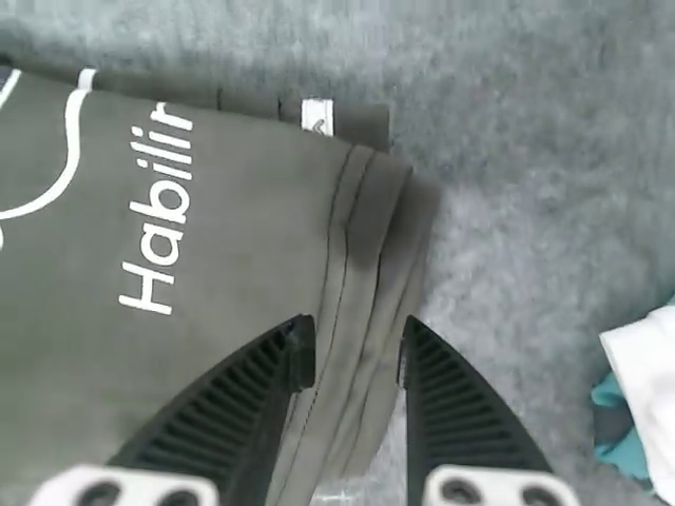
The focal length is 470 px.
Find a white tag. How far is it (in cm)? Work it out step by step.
Position in the image: (314, 114)
Endpoints: (317, 99), (317, 132)
Size in the image = 132 - 99 = 33 px
Real size ≈ 1.1 cm
Distance from the camera = focal length × real size / size in the image = 470 × 1.1 / 33 = 15.7 cm
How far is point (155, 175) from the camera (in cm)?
16.6
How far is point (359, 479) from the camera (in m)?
0.213
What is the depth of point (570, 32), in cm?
15.9
